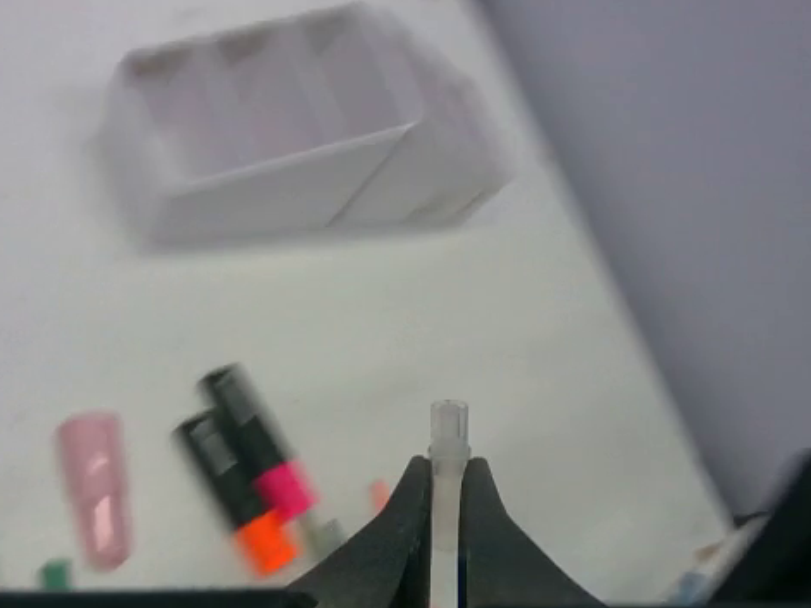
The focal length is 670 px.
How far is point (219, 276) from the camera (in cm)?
46.9
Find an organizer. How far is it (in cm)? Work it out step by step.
Position in the image: (312, 121)
Endpoints: (293, 17), (310, 230)
Size in the image = sqrt((310 - 293)^2 + (230 - 17)^2) = 214 px
Actual size: about 14.0 cm
Distance from the camera = focal length * actual size / size in the image = 670 * 14.0 / 214 = 43.8 cm
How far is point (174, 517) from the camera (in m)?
0.395
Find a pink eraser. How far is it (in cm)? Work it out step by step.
Position in the image: (90, 445)
Endpoints: (86, 414), (103, 568)
Size in the image = sqrt((103 - 86)^2 + (568 - 414)^2) = 155 px
Actual size: about 8.8 cm
Distance from the camera = focal length * actual size / size in the image = 670 * 8.8 / 155 = 38.0 cm
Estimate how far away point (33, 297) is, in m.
0.393
